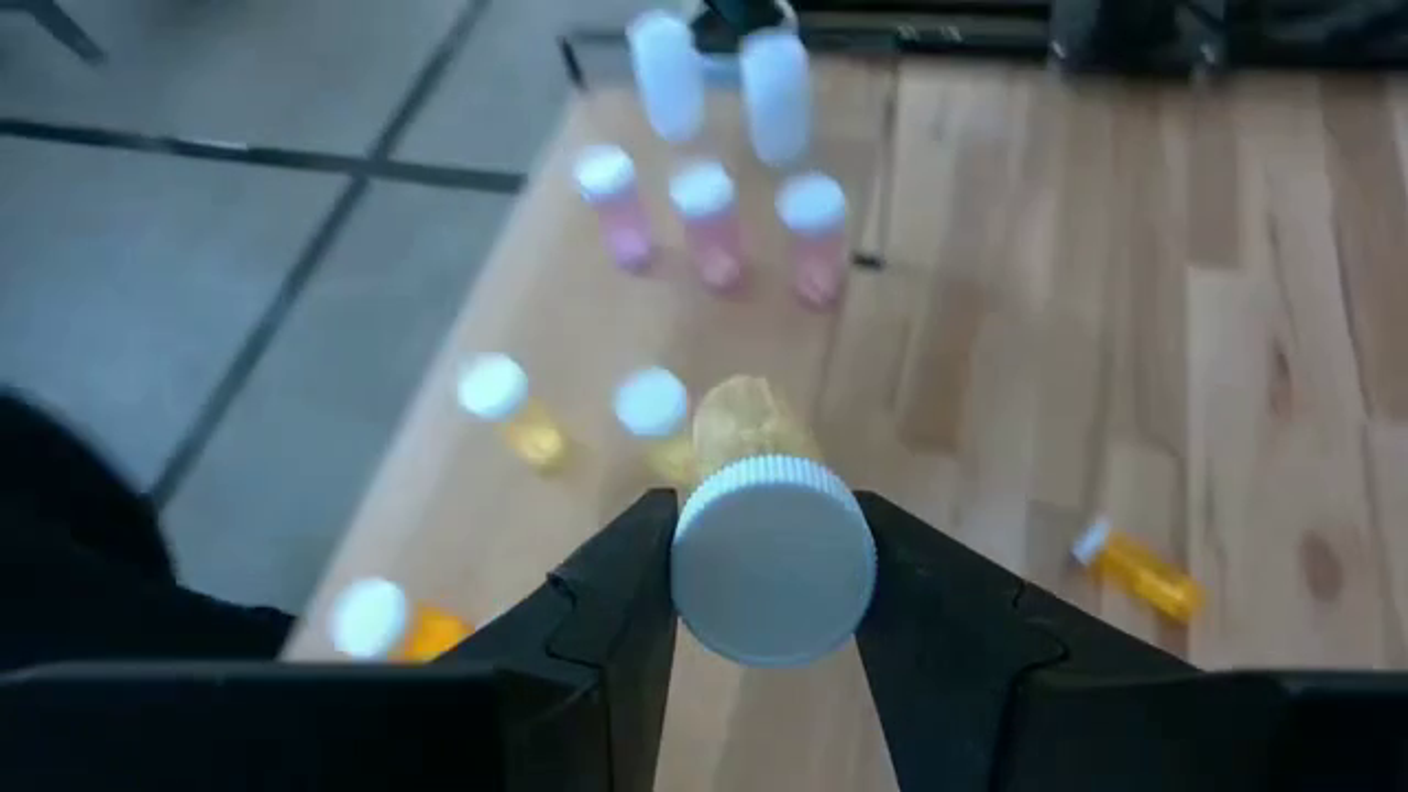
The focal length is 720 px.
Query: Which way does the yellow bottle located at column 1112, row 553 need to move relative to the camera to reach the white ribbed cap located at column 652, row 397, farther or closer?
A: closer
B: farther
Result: A
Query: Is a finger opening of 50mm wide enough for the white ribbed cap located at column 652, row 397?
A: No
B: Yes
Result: B
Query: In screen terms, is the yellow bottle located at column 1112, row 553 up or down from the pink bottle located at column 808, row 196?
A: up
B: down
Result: B
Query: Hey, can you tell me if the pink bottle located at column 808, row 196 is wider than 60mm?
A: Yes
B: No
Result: B
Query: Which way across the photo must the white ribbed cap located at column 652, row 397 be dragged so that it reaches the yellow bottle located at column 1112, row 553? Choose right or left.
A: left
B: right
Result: B
